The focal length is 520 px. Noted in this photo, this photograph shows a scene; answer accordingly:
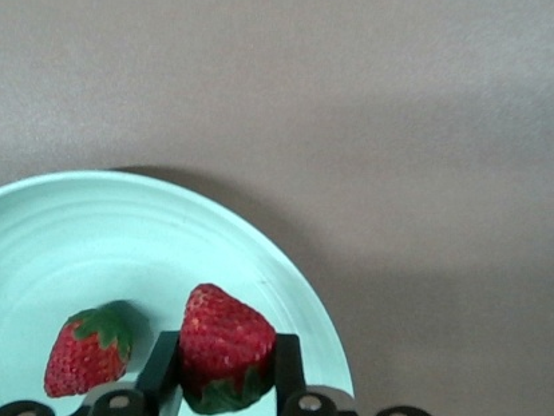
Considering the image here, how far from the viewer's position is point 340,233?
0.705 feet

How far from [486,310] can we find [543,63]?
0.335 feet

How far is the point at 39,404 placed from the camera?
0.374ft

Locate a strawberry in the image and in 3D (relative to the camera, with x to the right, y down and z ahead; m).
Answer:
(224,347), at (-0.014, 0.038, 0.142)

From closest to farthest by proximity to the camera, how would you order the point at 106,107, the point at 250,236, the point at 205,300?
the point at 205,300 < the point at 250,236 < the point at 106,107

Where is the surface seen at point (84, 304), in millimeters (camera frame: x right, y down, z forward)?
(-82, 41, 220)

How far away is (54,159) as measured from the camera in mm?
214

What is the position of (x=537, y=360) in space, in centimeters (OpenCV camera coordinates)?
(10.9, 6.4, 22.2)

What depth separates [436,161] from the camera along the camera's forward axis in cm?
21.0

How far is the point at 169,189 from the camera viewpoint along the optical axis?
18.7cm

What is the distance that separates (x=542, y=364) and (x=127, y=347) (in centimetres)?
17.2

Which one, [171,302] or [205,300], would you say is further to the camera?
[171,302]

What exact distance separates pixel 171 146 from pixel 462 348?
0.148 m

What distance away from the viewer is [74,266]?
0.218 metres

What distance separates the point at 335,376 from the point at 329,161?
0.083 metres

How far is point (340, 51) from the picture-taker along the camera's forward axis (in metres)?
0.204

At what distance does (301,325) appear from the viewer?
0.206 meters
